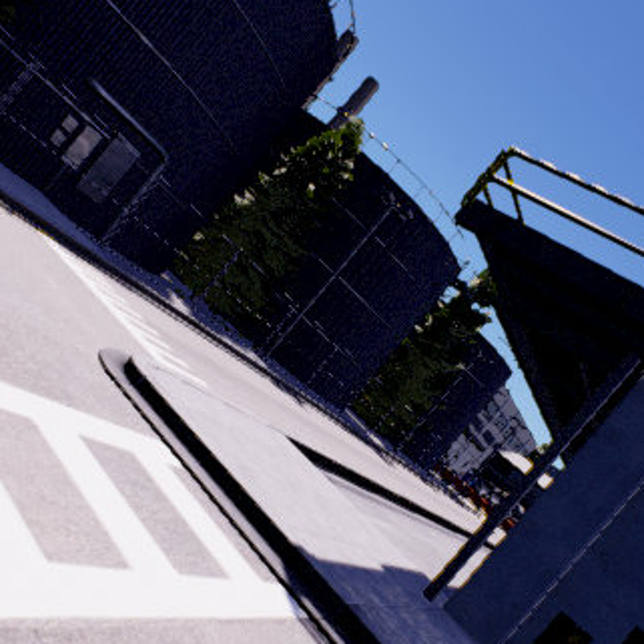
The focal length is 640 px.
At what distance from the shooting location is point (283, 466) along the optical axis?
10.7 m

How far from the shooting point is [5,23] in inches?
689

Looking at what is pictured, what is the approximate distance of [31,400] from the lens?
236 inches

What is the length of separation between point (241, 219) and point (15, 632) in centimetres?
2750

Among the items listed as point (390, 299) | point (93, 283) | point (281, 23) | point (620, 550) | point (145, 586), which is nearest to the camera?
point (145, 586)

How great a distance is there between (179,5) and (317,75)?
27.0 ft

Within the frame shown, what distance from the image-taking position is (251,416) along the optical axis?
41.6 feet

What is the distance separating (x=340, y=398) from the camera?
41.4 metres

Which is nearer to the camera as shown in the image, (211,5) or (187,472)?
(187,472)

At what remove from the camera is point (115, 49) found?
20.7m

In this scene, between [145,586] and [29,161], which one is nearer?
[145,586]

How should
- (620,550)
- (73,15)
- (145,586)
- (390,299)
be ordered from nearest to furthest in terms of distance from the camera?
1. (145,586)
2. (620,550)
3. (73,15)
4. (390,299)

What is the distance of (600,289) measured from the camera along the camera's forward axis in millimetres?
8350

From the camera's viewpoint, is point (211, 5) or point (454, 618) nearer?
point (454, 618)

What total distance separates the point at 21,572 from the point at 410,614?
5939 mm

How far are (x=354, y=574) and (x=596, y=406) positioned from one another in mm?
4804

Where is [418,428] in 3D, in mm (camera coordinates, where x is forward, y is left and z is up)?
(50956, -7597, -8595)

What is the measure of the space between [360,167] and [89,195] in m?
18.8

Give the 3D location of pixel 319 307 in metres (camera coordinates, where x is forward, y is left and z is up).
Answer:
(37.46, 0.17, 0.71)

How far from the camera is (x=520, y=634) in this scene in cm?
974

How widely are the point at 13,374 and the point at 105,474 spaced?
1479 mm

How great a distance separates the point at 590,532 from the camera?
9.75m

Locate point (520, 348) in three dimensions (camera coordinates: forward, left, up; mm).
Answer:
(14052, -4279, -606)
